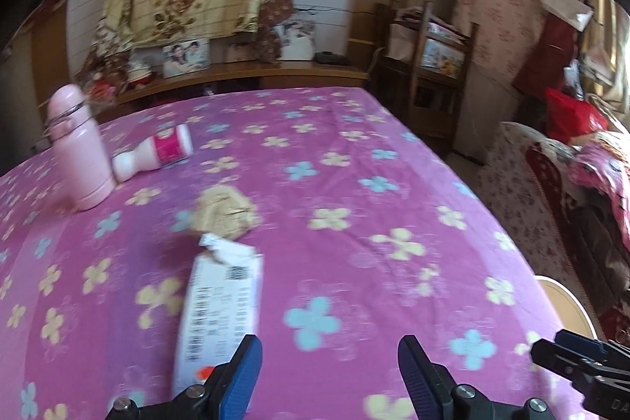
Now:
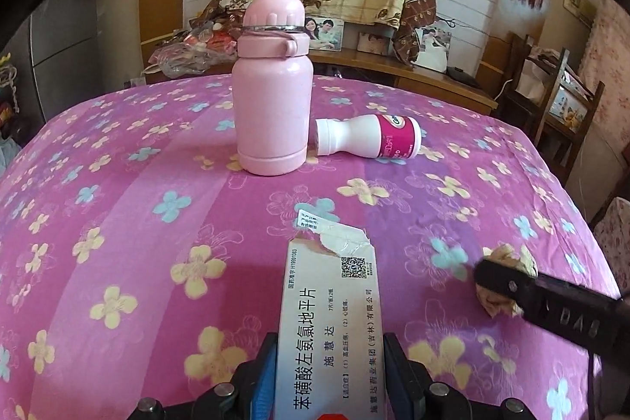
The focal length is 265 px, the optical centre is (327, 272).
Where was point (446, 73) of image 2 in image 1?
[314, 59]
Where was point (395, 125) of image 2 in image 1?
[163, 137]
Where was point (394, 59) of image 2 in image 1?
[261, 61]
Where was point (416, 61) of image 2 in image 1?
[281, 57]
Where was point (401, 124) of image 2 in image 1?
[168, 134]
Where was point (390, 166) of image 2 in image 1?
[172, 169]
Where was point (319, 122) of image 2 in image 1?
[115, 158]
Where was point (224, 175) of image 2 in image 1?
[69, 217]
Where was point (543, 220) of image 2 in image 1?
[337, 157]
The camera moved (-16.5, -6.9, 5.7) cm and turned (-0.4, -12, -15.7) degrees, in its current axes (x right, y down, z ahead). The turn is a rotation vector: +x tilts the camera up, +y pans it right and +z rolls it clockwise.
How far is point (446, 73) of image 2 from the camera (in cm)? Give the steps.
Same point in image 1: (314, 59)
Lens distortion: too large to triangulate
Depth: about 106.2 cm
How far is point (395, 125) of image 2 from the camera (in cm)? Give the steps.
Same point in image 1: (163, 137)
Lens distortion: too large to triangulate
Depth: about 23.0 cm
